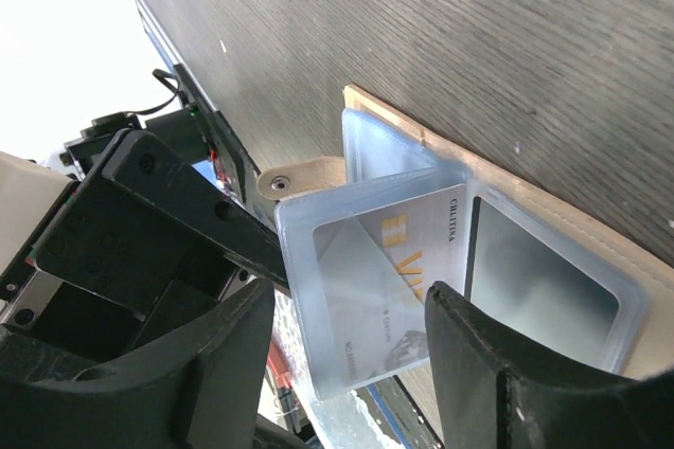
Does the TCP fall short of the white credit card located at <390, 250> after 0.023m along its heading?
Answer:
no
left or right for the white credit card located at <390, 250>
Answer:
right
